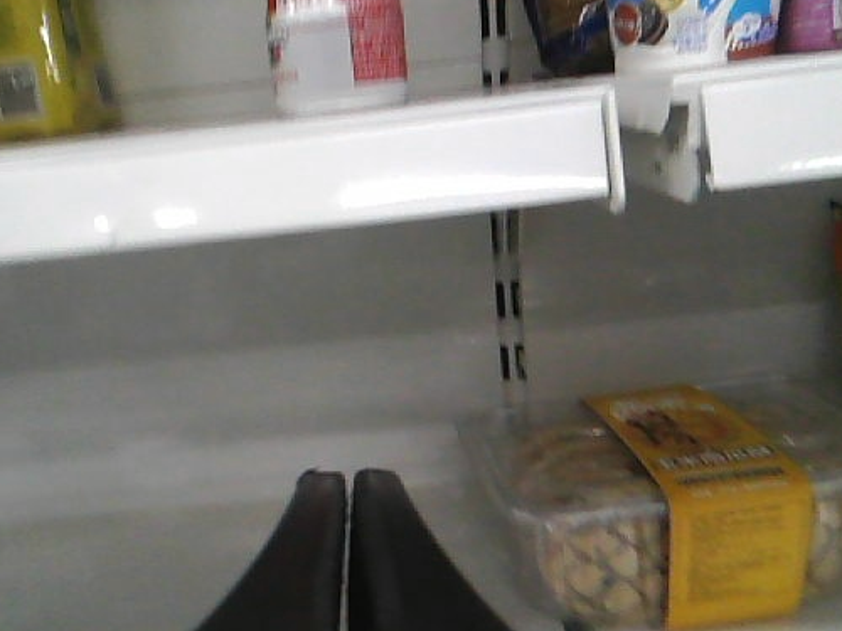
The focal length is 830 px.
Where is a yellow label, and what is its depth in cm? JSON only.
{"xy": [741, 500], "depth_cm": 42.4}
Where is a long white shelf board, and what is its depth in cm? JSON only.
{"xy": [543, 143], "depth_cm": 25.2}
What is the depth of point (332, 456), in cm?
67.2
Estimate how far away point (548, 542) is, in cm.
44.4
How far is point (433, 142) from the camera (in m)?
0.255
